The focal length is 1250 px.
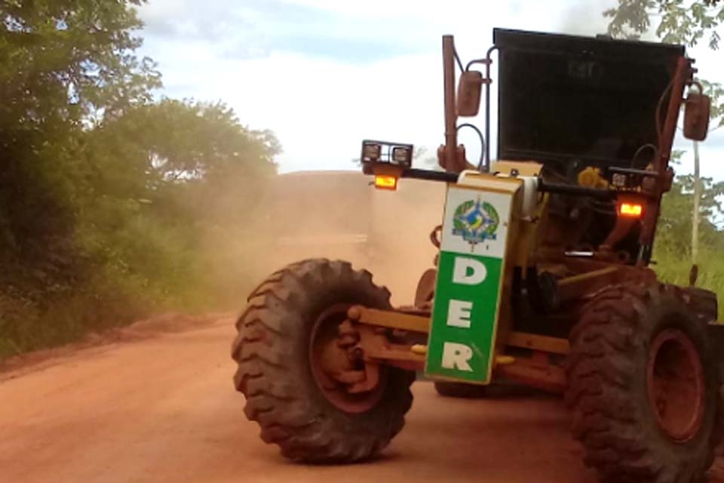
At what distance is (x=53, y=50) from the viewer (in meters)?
19.0

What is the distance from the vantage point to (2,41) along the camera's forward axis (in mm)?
17250

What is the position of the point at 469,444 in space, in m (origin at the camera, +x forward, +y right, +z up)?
(8.65, 0.74, -1.40)

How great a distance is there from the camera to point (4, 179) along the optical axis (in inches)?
703

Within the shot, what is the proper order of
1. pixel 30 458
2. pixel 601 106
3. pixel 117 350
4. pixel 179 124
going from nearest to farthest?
pixel 30 458
pixel 601 106
pixel 117 350
pixel 179 124

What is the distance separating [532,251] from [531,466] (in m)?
1.37

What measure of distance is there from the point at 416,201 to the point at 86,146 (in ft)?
29.7

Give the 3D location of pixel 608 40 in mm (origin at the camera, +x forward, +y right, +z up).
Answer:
(9930, 1957, 1593)

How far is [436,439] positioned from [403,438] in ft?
0.75

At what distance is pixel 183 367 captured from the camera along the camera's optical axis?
1341cm

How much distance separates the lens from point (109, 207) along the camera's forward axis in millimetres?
23750

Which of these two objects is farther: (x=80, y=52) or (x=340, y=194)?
(x=340, y=194)

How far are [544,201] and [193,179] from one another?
29083 millimetres

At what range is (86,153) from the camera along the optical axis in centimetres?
2139

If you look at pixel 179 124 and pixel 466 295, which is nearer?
pixel 466 295

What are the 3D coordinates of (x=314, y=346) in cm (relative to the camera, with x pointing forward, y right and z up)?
(764, -29, -64)

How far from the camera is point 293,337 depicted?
7.38 m

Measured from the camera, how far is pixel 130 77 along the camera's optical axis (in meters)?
26.9

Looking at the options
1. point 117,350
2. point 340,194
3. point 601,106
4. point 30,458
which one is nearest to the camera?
point 30,458

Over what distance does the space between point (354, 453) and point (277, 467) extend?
0.50m

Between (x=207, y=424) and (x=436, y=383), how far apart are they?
2.61m

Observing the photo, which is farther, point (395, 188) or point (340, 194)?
point (340, 194)

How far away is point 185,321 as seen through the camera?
2092cm
